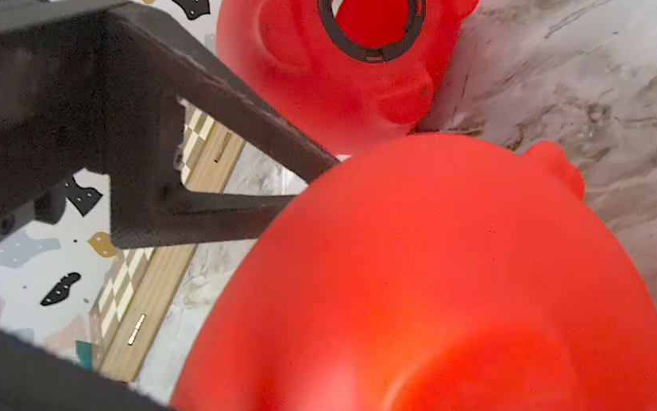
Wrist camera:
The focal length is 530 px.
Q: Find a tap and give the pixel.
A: Not found
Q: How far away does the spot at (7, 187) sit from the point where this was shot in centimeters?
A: 15.4
